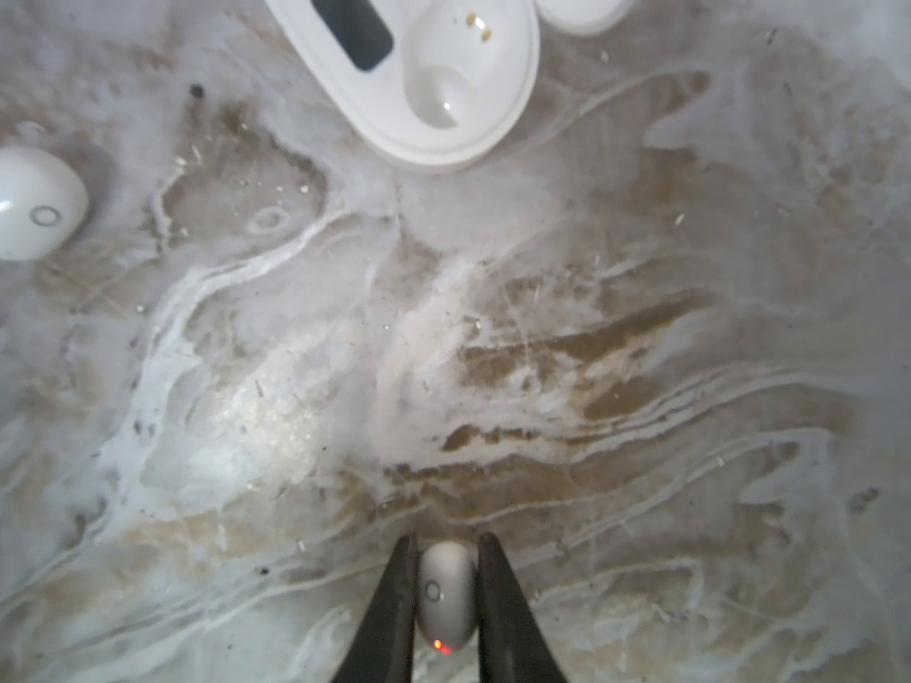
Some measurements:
pre-approach end effector alignment for the earbud at (14, 200):
Left 79 millimetres, up 77 millimetres.
TCP approach offset of the earbud at (14, 200):
13 millimetres.
